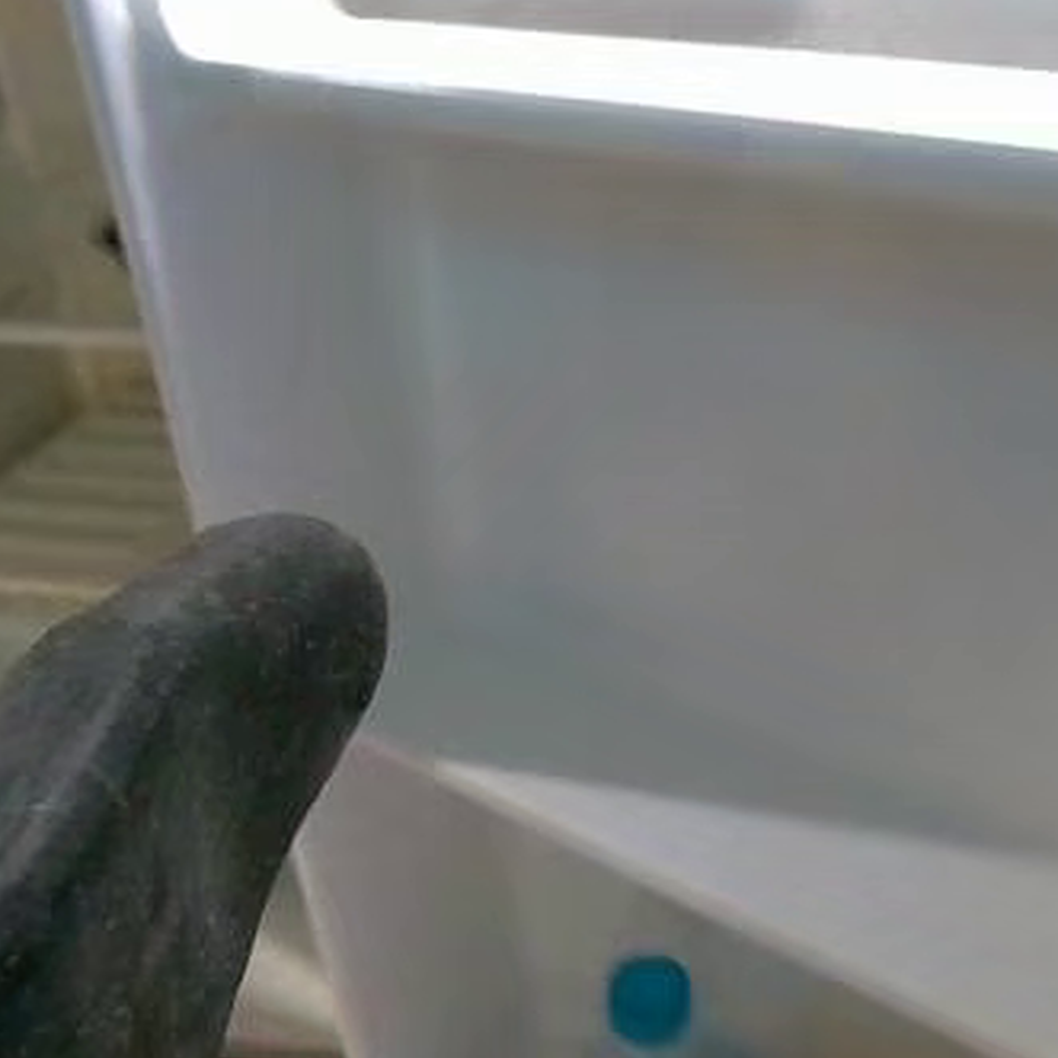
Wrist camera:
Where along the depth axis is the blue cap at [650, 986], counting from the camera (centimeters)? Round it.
approximately 46 centimeters
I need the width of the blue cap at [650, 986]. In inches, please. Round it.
approximately 1 inch
